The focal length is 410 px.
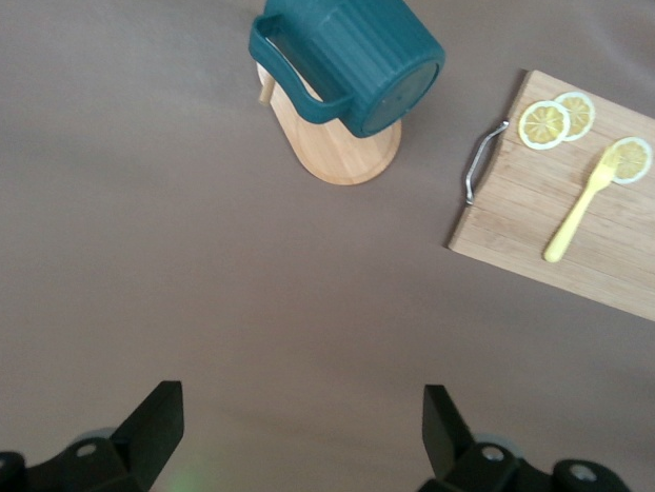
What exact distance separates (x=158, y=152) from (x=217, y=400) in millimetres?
372

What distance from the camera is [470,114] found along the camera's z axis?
20.20 inches

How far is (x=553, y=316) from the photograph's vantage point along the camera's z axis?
0.588 m

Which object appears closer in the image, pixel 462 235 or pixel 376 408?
pixel 462 235

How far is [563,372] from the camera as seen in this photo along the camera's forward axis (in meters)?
0.613

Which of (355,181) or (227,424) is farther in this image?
(227,424)

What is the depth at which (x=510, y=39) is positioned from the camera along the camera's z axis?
491 millimetres

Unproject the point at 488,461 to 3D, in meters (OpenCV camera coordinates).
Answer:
(0.040, 0.054, 0.100)

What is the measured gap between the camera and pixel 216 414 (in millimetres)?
625

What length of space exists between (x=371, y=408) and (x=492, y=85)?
19.08 inches

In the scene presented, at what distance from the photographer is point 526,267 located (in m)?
0.551

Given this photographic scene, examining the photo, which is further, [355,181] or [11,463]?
[355,181]

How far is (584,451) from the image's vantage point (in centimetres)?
65.4

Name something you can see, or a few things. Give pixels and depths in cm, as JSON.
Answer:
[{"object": "cup", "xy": [359, 54], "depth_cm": 23.7}]

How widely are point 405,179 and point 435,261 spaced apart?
0.122m

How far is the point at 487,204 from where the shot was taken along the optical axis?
527 mm

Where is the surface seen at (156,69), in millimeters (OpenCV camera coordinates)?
(-207, -214, 495)

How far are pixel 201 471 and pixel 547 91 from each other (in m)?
0.744
